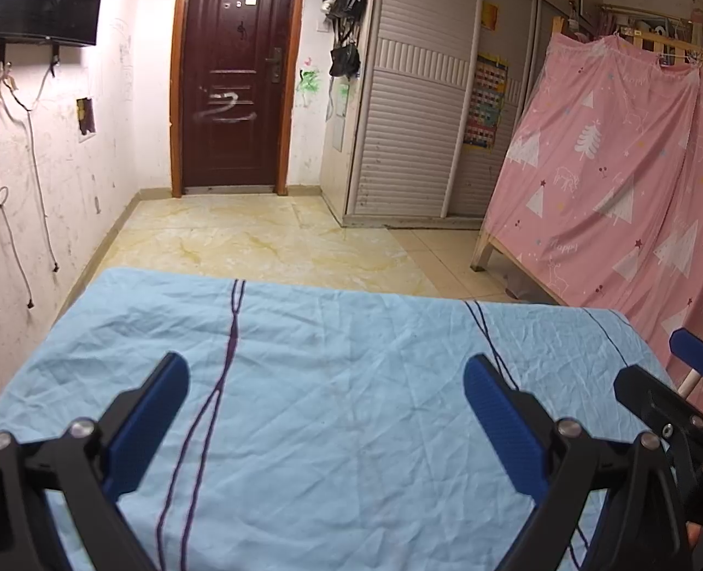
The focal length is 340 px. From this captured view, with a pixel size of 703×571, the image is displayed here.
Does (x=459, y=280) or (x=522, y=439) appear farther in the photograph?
(x=459, y=280)

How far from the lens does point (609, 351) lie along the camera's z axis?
0.265m

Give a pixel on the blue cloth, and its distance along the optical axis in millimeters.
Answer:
[320, 414], 184 millimeters

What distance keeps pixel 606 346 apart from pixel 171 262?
5.812ft

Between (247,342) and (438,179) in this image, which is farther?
(438,179)

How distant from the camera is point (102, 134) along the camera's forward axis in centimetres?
133.6

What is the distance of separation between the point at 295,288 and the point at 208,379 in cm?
11.4

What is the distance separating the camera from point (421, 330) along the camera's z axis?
25.9 centimetres

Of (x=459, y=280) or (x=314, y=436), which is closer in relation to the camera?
(x=314, y=436)

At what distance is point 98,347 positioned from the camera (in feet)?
0.578

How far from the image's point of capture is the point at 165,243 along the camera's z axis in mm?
1699

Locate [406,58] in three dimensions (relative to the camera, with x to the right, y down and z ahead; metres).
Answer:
(0.355, -1.325, 1.643)

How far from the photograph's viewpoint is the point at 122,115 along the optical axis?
158.6 centimetres

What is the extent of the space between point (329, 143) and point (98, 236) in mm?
1653

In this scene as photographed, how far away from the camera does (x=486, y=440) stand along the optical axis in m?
0.180

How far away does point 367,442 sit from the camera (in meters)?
0.172

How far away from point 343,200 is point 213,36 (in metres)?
1.525

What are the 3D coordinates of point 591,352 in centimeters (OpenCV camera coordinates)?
(23.4, 6.7, 26.2)
